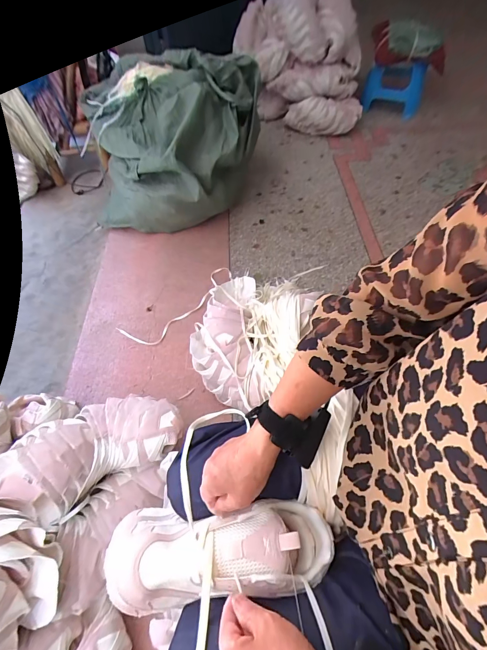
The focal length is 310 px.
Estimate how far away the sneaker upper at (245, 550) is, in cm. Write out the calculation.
Edge pixels: (102, 567), (333, 536)
Real size ≈ 30.0 cm
Size in pixels = √((333 - 102)² + (567 - 536)²) = 233 px
Depth = focal length · real size / size in pixels = 310 · 30.0 / 233 = 39.9 cm
